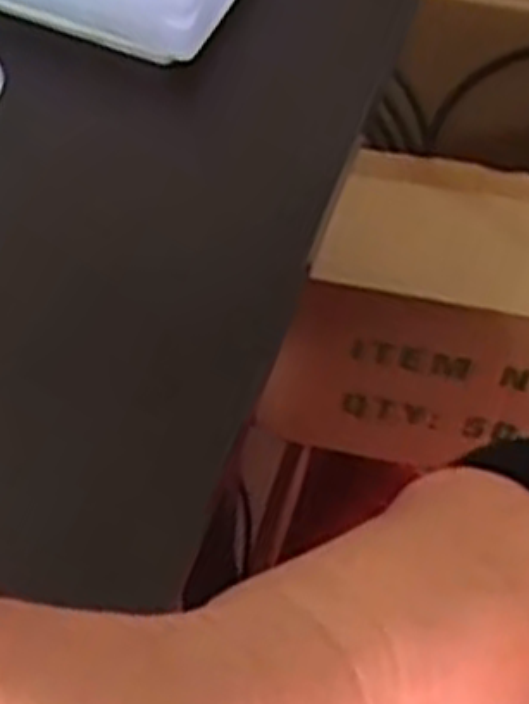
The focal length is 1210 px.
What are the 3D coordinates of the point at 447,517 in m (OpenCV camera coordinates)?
(0.039, 0.035, 0.266)

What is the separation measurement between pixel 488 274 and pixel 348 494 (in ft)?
0.624

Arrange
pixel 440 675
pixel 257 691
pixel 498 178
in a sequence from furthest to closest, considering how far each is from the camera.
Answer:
pixel 498 178 → pixel 440 675 → pixel 257 691

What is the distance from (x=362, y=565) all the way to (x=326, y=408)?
37.5cm

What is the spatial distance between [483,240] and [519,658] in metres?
0.327

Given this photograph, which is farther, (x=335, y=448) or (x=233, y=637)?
(x=335, y=448)

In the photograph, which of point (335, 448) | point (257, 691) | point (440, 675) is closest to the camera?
point (257, 691)

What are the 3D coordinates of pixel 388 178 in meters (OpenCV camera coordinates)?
(0.060, -0.084, 0.581)

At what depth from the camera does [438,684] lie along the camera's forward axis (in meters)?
0.237

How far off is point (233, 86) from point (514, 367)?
24.0 cm

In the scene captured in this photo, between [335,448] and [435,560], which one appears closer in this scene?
[435,560]

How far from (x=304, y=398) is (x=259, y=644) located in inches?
15.79

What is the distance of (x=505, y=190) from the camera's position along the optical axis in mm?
585

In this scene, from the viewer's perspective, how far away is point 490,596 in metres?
0.247

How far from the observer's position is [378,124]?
62.5cm

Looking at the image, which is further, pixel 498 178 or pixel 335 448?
pixel 335 448

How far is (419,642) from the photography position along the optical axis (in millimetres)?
235

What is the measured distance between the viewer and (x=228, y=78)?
37.7cm

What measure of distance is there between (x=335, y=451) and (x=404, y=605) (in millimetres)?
417

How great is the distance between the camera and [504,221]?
0.567 metres

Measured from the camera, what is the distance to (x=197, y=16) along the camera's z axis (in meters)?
0.353

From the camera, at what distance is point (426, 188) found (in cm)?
58.0

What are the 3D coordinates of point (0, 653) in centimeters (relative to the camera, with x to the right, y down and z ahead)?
(-3.9, 4.5, 18.4)
